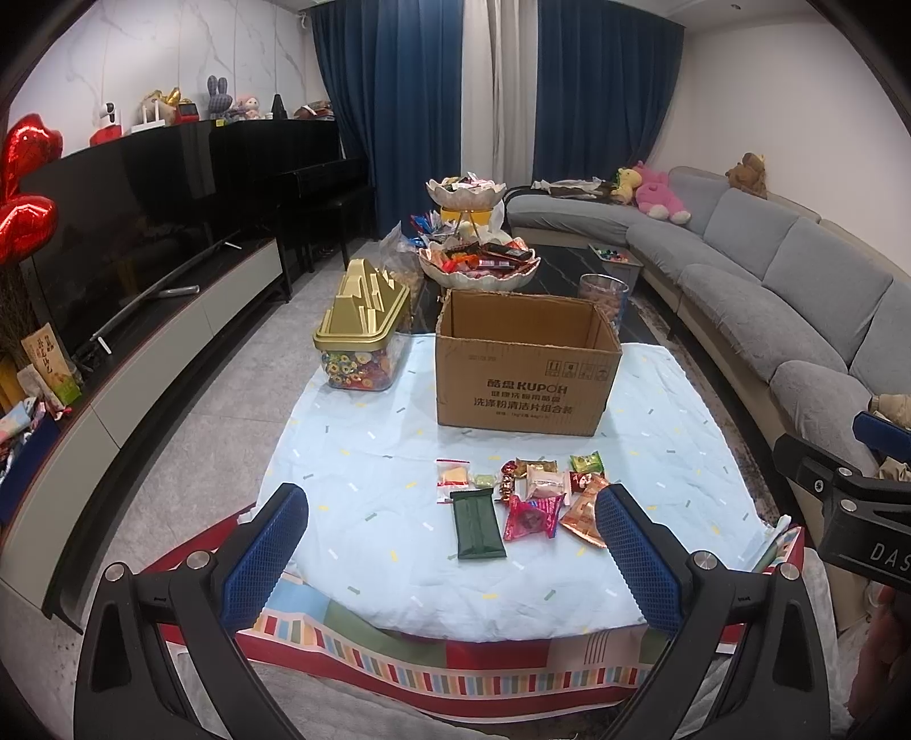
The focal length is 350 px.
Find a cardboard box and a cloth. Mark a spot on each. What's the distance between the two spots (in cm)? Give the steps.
Cardboard box: pixel (520, 363), depth ≈ 41.9 cm
Cloth: pixel (377, 546), depth ≈ 36.5 cm
Difference in the image plane ≈ 26.9 cm
Depth difference = 41.9 − 36.5 = 5.4 cm
Straight-line distance = √(difference in the image plane² + depth difference²) = √(26.9² + 5.4²) = 27.4 cm
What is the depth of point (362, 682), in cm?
23.0
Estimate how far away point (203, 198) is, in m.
1.312
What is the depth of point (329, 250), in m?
2.415
